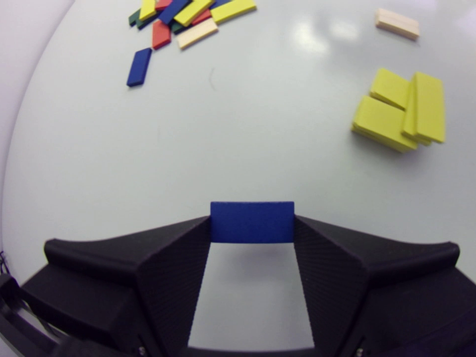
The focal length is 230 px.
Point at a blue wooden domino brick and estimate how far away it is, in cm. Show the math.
Pixel: (248, 222)
Opposite edges: (252, 202), (252, 243)
Size in pixels = 243 - 202 = 41 px
True size: about 2.7 cm
Distance = focal length * true size / size in pixels = 230 * 2.7 / 41 = 15.1 cm
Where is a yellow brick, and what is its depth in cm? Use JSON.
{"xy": [232, 9], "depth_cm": 17.7}
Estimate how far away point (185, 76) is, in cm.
18.2
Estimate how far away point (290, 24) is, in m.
0.166
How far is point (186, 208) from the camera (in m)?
0.162
